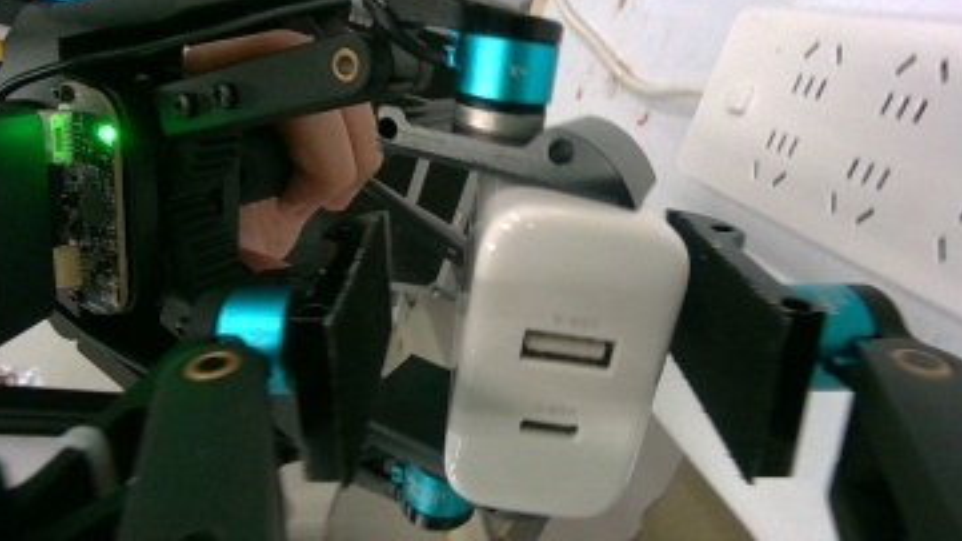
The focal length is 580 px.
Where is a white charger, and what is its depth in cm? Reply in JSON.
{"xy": [576, 270], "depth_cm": 6.2}
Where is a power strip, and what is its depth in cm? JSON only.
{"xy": [859, 134], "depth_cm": 21.7}
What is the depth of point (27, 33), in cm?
10.0
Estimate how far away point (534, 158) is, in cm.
6.8
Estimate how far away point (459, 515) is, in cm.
9.0
